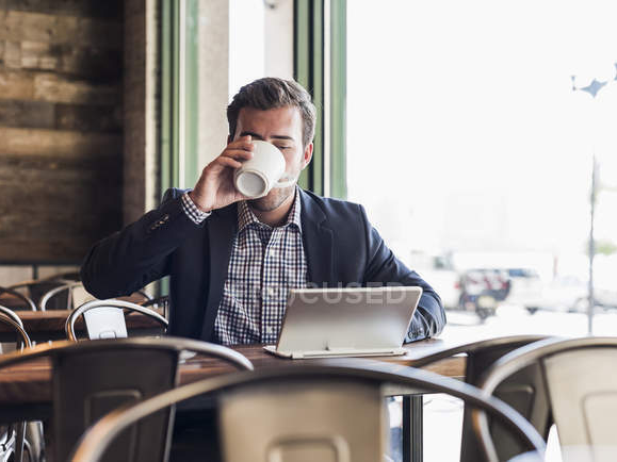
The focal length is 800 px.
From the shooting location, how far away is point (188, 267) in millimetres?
2186

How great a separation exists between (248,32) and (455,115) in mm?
2214

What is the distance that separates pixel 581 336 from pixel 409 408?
0.87 meters

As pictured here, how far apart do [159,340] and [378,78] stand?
2.29m

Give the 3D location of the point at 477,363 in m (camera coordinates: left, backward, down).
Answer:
(-0.30, -1.39, 0.23)

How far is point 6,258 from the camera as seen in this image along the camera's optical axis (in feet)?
20.3

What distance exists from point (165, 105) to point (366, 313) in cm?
424

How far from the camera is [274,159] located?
1.94m

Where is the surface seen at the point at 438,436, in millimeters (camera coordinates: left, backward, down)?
(-403, -2460, 639)

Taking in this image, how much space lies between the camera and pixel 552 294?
2.30m

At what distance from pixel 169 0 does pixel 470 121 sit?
370 centimetres

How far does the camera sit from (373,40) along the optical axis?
3.38 m

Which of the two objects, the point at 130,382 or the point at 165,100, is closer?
the point at 130,382

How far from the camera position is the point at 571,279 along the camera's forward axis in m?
2.23

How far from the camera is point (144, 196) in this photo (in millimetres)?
5672

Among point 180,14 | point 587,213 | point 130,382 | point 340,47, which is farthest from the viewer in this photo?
point 180,14

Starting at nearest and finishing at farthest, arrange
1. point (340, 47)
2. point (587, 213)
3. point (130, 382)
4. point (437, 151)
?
point (130, 382) < point (587, 213) < point (437, 151) < point (340, 47)

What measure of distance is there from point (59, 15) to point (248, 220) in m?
4.73

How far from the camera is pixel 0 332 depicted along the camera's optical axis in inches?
115

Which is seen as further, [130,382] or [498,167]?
[498,167]

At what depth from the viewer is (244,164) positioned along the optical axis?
1936 mm

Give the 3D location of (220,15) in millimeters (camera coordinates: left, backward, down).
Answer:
(575, -5184, -1404)

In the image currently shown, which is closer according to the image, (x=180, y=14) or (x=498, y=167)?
(x=498, y=167)
